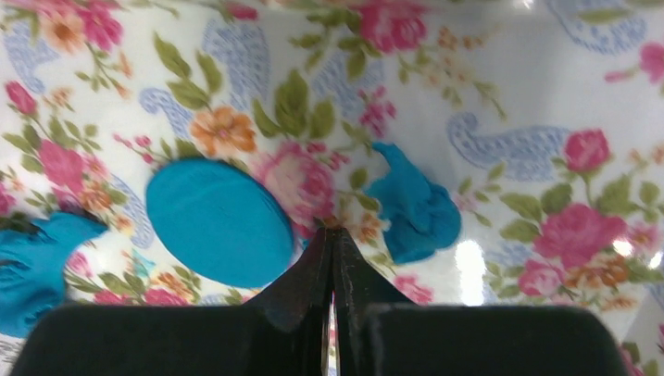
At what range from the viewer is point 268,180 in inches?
5.82

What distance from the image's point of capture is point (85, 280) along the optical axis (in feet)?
0.710

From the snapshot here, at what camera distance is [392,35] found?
111 millimetres

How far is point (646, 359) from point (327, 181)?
12.9cm

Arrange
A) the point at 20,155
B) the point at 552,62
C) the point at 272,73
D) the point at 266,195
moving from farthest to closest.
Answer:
the point at 20,155
the point at 266,195
the point at 272,73
the point at 552,62

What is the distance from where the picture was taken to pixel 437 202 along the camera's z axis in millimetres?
118

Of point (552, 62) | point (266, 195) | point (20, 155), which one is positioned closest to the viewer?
point (552, 62)

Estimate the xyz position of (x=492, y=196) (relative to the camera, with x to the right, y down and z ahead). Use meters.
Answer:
(0.052, 0.003, 0.129)

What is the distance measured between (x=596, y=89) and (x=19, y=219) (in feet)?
0.825

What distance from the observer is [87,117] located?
15.4 centimetres

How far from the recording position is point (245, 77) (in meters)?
0.129

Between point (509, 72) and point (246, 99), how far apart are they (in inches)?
3.18

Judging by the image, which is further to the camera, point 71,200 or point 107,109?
point 71,200

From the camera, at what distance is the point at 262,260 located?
6.47 inches

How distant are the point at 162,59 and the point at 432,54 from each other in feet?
0.288

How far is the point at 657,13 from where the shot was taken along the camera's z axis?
0.308 ft

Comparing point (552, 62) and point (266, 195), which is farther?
point (266, 195)

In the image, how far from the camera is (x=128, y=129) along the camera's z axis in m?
0.152

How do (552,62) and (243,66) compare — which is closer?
(552,62)

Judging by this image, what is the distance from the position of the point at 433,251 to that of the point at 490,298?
0.041 m

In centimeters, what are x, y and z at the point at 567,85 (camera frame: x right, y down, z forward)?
(6.3, -2.8, 10.6)

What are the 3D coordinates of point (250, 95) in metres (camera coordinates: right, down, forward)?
(-0.027, -0.030, 0.132)
